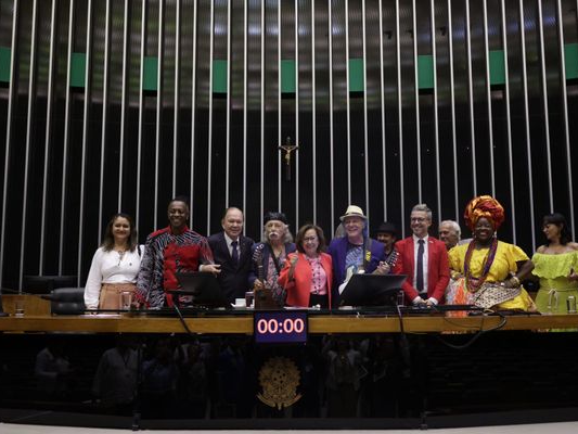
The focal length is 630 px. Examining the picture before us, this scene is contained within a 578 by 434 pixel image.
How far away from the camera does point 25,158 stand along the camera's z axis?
7.92m

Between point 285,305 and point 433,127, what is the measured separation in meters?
4.85

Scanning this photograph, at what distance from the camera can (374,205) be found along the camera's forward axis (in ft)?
26.8

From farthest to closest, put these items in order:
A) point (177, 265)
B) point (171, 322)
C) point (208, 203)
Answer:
point (208, 203) → point (177, 265) → point (171, 322)

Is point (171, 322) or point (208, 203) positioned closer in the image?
point (171, 322)

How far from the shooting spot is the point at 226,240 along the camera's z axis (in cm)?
458

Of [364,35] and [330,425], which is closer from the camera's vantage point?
[330,425]

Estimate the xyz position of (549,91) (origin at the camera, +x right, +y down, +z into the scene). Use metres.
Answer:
(3.36, -1.62, 8.06)

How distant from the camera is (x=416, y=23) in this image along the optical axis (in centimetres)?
848

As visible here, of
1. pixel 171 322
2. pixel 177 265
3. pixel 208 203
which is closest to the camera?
pixel 171 322

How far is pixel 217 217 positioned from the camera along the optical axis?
26.9ft

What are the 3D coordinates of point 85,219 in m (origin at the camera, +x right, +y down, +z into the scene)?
(-2.55, 0.03, 7.94)

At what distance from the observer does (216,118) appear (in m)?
8.36

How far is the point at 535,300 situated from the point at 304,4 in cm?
522

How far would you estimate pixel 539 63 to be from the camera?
8140 millimetres

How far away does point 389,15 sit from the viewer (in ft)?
28.1

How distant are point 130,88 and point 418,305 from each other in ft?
19.0

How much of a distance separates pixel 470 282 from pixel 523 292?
364mm

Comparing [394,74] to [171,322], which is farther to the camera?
[394,74]

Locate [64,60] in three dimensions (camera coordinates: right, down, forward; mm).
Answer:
(-2934, -2049, 8294)

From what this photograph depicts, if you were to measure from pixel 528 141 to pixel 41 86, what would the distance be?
20.6ft

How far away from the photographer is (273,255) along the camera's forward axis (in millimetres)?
4308

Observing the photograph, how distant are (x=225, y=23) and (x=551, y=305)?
19.5ft
